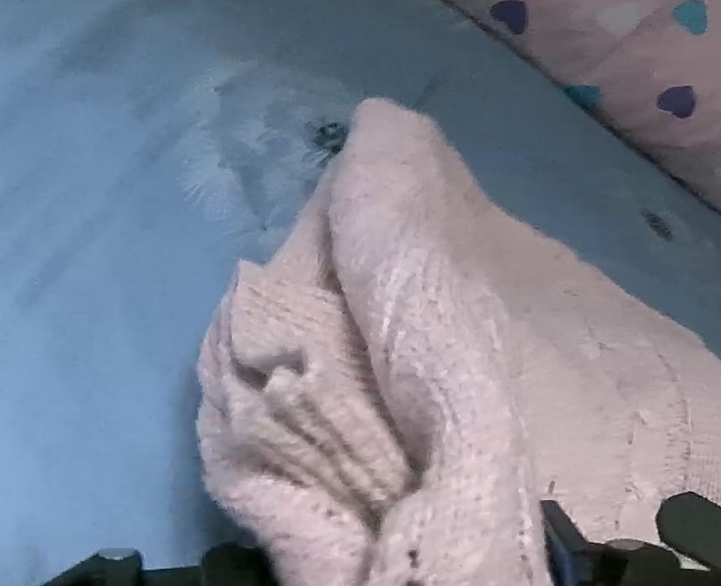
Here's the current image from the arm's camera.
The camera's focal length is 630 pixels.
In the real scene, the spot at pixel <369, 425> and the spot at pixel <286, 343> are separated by 2.4 cm, point to point.
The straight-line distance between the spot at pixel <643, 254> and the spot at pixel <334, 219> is 38.4 cm.
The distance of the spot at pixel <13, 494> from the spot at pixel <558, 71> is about 63.1 cm.
